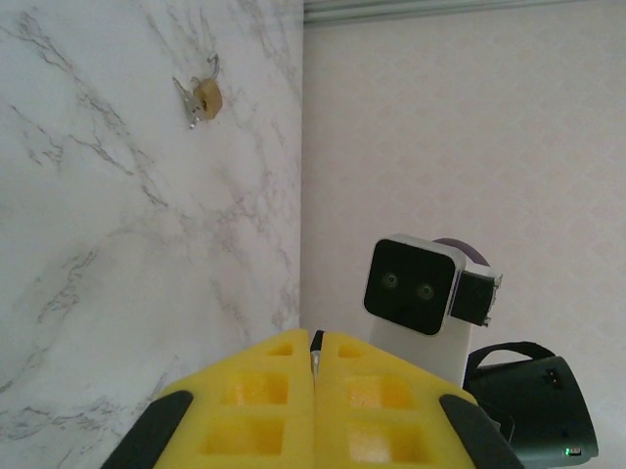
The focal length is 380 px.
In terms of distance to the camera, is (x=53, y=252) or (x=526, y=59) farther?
(x=526, y=59)

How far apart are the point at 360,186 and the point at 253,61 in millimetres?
358

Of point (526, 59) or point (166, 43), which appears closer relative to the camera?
point (166, 43)

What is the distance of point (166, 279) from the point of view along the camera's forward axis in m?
0.250

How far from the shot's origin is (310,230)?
0.739m

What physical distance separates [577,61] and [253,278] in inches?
27.98

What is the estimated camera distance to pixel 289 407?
0.201 ft

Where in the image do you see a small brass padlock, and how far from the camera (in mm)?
(203,98), 291 mm

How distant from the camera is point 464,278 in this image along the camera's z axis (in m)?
0.179

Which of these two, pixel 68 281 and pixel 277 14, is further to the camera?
pixel 277 14

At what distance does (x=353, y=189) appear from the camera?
736 millimetres

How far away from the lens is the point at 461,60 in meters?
0.727

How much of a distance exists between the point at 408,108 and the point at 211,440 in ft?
2.476

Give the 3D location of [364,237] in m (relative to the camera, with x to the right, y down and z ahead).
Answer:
(0.099, 0.009, 0.723)

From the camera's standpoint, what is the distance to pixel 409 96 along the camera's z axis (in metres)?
0.737

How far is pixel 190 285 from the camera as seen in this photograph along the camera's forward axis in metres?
0.281

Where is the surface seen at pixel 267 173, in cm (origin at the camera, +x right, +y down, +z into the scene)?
(-5.6, -7.6, 48.7)

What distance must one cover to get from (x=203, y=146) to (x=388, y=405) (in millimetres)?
273
